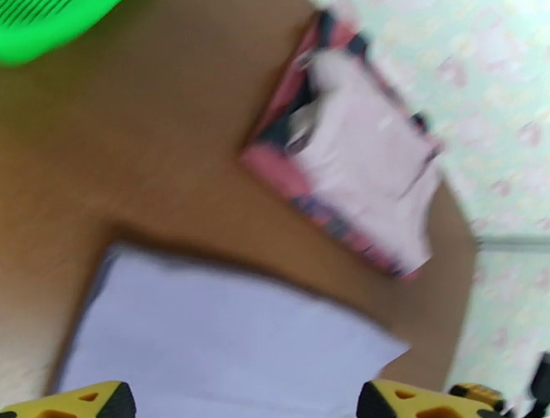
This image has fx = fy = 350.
How far is the point at (138, 136) from where the picture was taken (cm)?
24 centimeters
I want to know how far the point at (349, 108) is from the camera. Answer in cm.
34 centimeters
Range to the point at (58, 334) (cm)?
20 centimeters
